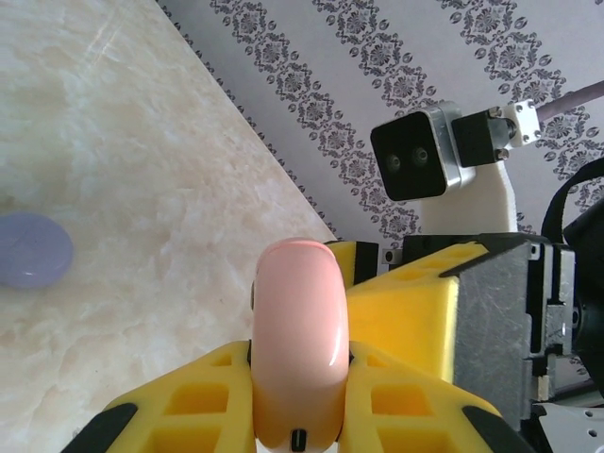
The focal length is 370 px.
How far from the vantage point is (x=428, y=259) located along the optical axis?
5.07 inches

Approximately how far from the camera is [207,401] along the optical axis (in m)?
0.07

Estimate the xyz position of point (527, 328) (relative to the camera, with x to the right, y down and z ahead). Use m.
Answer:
(0.076, 0.033, 0.121)

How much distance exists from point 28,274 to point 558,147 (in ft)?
2.07

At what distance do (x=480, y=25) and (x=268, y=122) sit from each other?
0.35 meters

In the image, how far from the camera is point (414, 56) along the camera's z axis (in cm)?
54.3

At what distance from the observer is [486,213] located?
17.2 cm

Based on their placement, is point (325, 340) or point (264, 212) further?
point (264, 212)

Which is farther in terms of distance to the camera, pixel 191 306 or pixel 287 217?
pixel 287 217

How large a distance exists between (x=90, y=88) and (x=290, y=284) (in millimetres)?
375

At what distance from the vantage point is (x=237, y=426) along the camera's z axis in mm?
59

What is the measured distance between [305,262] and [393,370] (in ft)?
0.09

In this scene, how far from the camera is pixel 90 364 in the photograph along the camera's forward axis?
0.23 metres

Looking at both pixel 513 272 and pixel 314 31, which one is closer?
pixel 513 272

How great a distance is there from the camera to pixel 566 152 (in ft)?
1.71

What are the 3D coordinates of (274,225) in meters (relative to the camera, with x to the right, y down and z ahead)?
(-0.028, -0.006, 0.479)

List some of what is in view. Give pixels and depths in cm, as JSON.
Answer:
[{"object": "lilac case", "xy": [33, 249], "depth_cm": 22.1}]

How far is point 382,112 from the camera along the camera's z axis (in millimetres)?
586
